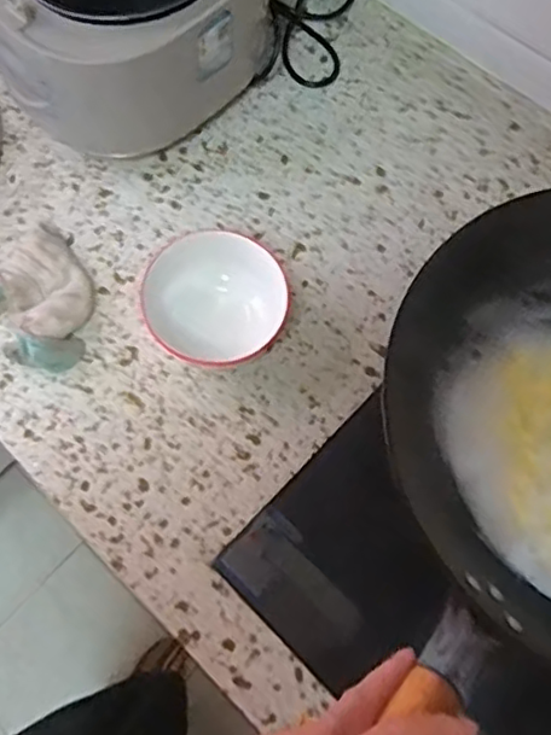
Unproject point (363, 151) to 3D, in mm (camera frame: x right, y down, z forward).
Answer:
(92, -228, 753)

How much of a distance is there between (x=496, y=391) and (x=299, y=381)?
0.174 meters

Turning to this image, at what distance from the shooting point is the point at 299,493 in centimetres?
61.8

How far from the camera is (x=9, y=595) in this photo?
1319 mm

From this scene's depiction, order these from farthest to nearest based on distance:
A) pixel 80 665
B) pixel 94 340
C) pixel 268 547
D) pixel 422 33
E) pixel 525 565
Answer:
pixel 80 665 → pixel 422 33 → pixel 94 340 → pixel 268 547 → pixel 525 565

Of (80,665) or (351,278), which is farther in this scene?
(80,665)

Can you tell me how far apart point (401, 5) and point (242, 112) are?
0.670 feet

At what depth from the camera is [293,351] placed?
2.210 feet

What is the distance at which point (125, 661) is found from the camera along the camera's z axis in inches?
51.62

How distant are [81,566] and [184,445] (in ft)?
2.704

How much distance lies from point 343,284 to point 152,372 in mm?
203

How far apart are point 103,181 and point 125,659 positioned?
925 millimetres

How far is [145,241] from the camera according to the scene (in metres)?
0.702

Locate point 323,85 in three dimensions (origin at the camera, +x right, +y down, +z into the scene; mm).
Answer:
(53, -313, 781)

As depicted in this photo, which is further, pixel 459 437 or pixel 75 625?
pixel 75 625

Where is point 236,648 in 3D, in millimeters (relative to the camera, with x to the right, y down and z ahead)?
(-32, 219, 591)

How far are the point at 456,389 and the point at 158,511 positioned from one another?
26.4 cm

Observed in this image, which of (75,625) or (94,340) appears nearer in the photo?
(94,340)

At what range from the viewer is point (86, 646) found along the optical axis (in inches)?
51.92

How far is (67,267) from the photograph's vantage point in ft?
2.158

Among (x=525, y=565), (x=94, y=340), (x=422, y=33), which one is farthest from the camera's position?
(x=422, y=33)

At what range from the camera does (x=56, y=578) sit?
1344mm

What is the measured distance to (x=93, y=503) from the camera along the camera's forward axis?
0.621m
